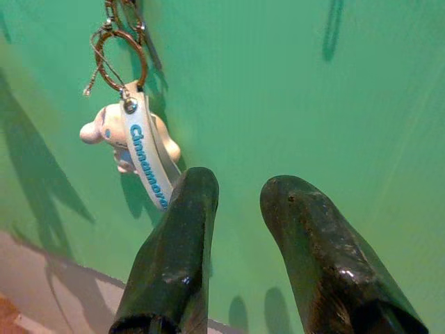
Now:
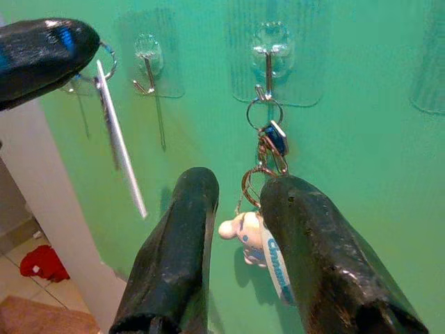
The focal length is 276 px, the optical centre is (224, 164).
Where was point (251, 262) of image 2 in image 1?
[125, 170]
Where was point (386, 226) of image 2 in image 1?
[266, 93]
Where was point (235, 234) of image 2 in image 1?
[98, 133]
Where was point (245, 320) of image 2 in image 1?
hidden
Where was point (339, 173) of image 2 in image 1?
[207, 25]
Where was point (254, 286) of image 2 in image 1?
[147, 212]
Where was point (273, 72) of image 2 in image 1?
out of view
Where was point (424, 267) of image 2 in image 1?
[309, 140]
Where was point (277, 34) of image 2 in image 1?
out of view
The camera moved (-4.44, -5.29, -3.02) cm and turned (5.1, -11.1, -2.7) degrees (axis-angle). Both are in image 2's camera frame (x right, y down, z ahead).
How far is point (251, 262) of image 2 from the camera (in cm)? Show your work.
In image 1: (125, 170)
Lens distortion: small
Corrected for the turn = (125, 170) rotated by (-5.1, 11.1, 2.7) degrees = (181, 191)
Shift in y = 191 - 262 = -71 px
Pixels from centre = 191 - 164 = 27 px
Depth = (focal length · move down - pixels from centre · move ahead) / shift = (276 · (-5.29) - 27 · (-3.02)) / (-71) = (-1460.04 - (-81.54)) / (-71) = -1378.5 / (-71) = 19.4 cm
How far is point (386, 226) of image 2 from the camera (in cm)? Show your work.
In image 1: (266, 93)
Lens distortion: small
Corrected for the turn = (266, 93) rotated by (-5.1, 11.1, 2.7) degrees = (325, 119)
Shift in y = 119 - 226 = -107 px
Pixels from centre = 119 - 164 = -45 px
Depth = (focal length · move down - pixels from centre · move ahead) / shift = (276 · (-5.29) - (-45) · (-3.02)) / (-107) = (-1460.04 - 135.9) / (-107) = -1595.94 / (-107) = 14.9 cm
